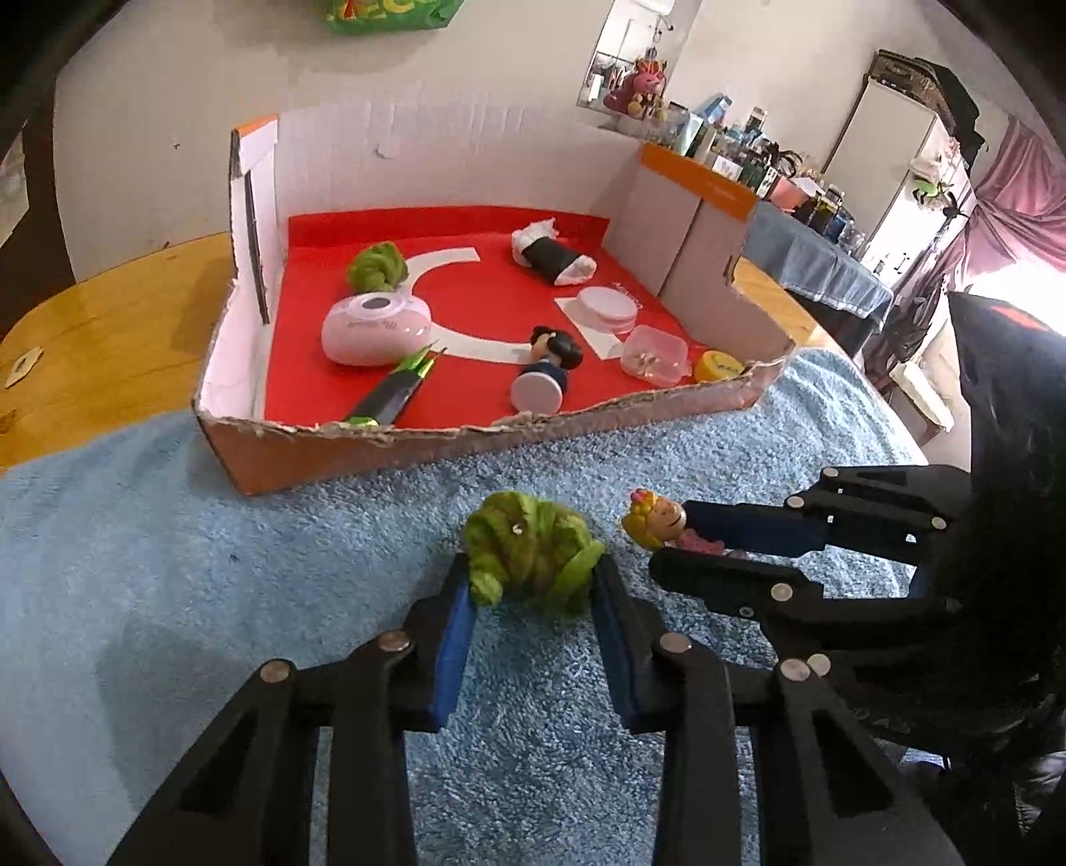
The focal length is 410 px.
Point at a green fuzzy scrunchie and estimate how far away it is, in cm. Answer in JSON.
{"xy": [527, 545], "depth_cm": 11.8}
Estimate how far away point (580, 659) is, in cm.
12.7
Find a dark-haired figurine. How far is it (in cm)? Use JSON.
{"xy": [538, 389], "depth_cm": 16.3}
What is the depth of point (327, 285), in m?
0.212
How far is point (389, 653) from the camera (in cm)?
7.4
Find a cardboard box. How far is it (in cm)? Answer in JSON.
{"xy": [679, 226], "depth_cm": 25.3}
